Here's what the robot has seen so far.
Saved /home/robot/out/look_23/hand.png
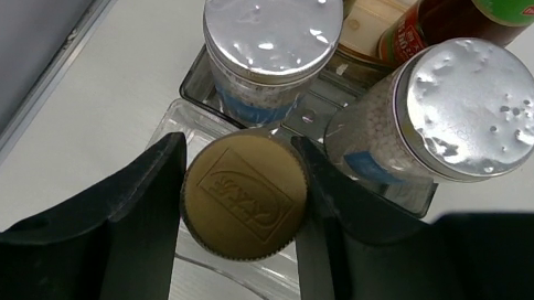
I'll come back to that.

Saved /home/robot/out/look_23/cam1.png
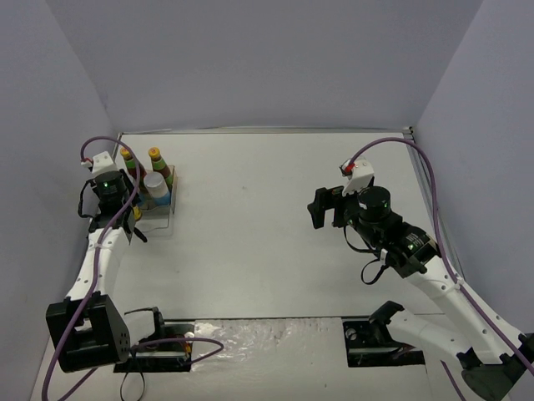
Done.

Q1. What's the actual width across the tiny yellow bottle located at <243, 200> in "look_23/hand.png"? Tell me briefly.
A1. The tiny yellow bottle located at <243, 200> in "look_23/hand.png": about 0.030 m.

